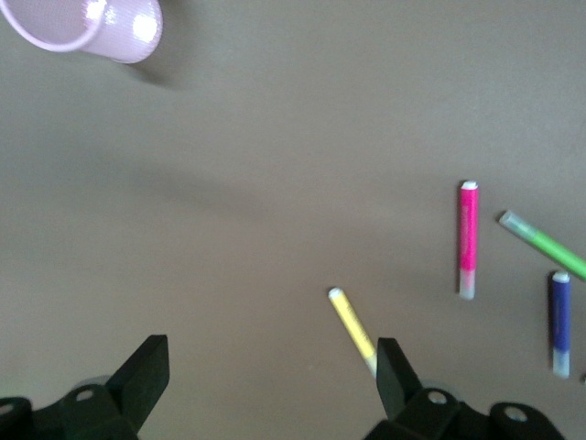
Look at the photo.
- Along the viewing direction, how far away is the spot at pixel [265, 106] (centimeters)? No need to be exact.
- 37 centimeters
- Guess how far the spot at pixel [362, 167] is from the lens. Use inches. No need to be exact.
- 15 inches
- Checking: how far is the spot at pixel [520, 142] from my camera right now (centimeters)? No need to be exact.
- 35 centimeters
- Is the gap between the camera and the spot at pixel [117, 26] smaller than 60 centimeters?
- yes
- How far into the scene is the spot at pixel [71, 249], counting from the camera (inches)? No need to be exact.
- 17 inches
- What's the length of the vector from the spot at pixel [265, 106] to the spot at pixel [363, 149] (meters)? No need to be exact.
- 0.11 meters
